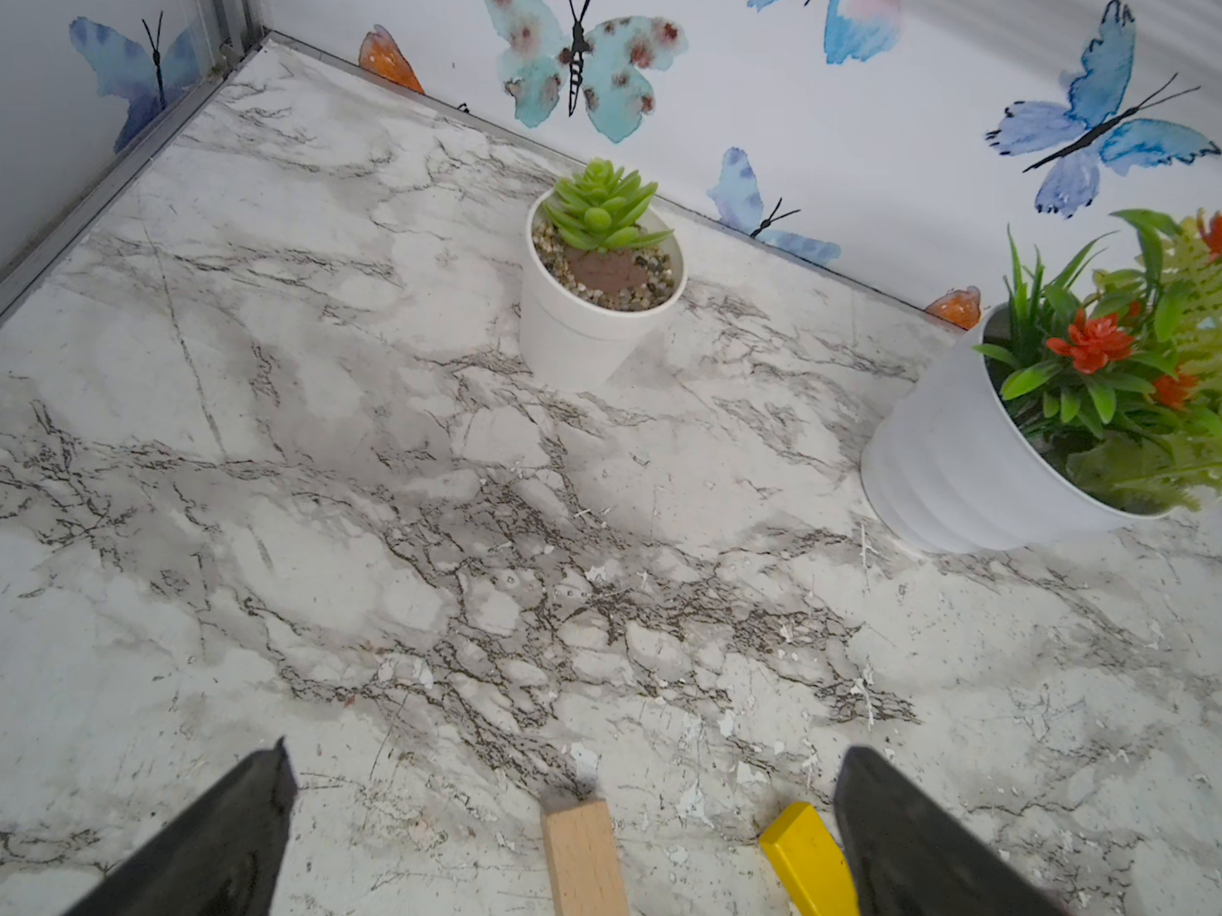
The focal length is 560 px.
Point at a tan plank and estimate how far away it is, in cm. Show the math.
Location: (580, 841)
Edge pixels: (551, 882), (620, 870)
Apparent size = √((620 - 551)² + (882 - 870)²) = 70 px
Actual size ≈ 3.1 cm
Depth = focal length · actual size / apparent size = 560 · 3.1 / 70 = 24.8 cm
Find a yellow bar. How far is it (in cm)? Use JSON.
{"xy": [801, 847], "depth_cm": 26.9}
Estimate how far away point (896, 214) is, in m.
0.465
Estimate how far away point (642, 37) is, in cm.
41.1
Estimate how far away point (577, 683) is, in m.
0.290
